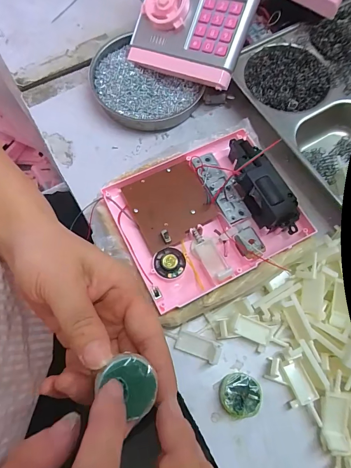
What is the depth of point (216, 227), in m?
0.270
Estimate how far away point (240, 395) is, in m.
0.261
